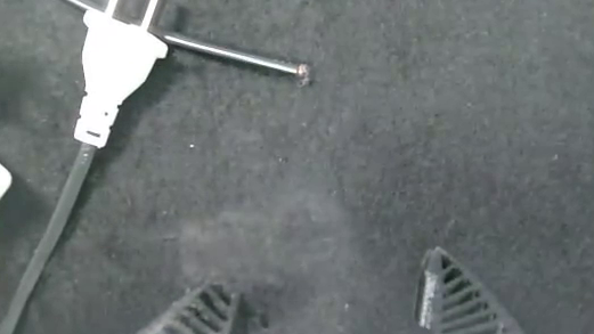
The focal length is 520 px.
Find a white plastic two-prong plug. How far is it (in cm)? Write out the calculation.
Pixel: (121, 53)
Opposite edges: (82, 58), (153, 64)
Size in pixels = sqrt((153 - 82)**2 + (64 - 58)**2) = 71 px
Actual size ~ 2.2 cm
Depth = focal length * actual size / size in pixels = 520 * 2.2 / 71 = 16.1 cm
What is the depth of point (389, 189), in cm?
15.8
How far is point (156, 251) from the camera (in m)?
0.166
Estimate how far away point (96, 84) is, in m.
0.164
